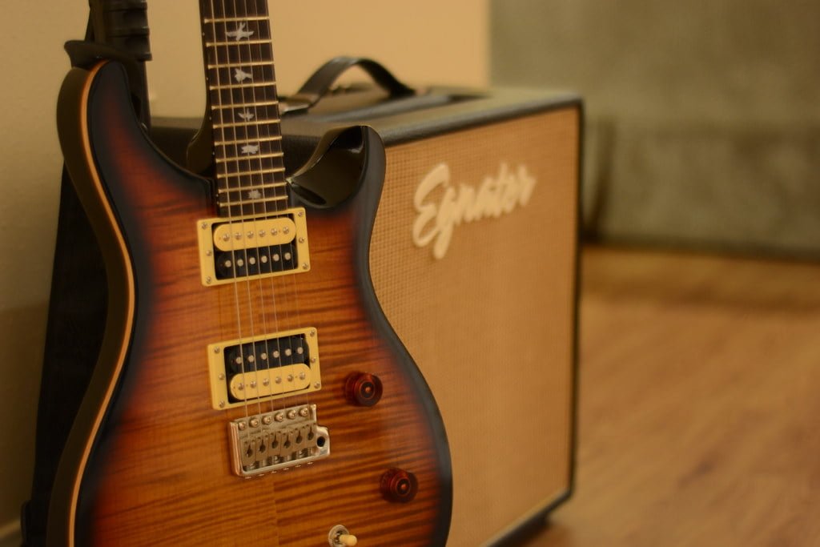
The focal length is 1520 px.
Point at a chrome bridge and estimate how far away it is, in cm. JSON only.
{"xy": [277, 440], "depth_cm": 124.8}
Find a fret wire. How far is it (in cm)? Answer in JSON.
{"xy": [244, 105], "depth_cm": 124.2}
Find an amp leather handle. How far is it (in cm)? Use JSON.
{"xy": [337, 70], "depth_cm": 152.1}
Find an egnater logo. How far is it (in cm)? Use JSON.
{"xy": [465, 203], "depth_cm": 153.9}
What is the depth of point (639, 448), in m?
2.011
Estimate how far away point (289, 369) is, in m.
1.258
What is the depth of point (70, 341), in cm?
137.8
